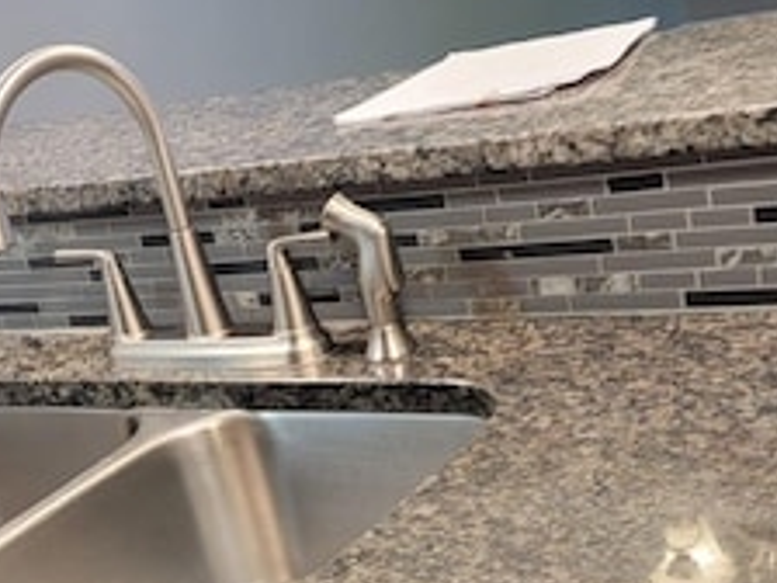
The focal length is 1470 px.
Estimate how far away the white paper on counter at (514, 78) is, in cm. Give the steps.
Opposite edges: (340, 112), (622, 60)
Real size ≈ 24.4 cm
Size in the image = √((622 − 340)² + (112 − 60)²) = 287 px
Distance = focal length × real size ÷ size in the image = 1470 × 24.4 ÷ 287 = 125.0 cm
